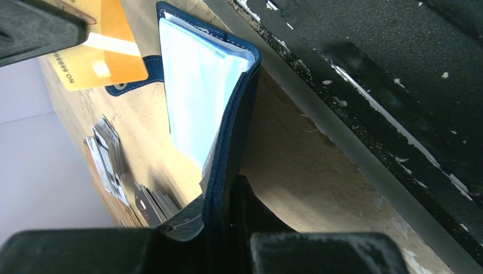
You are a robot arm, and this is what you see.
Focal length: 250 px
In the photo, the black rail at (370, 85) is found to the right of the gripper.
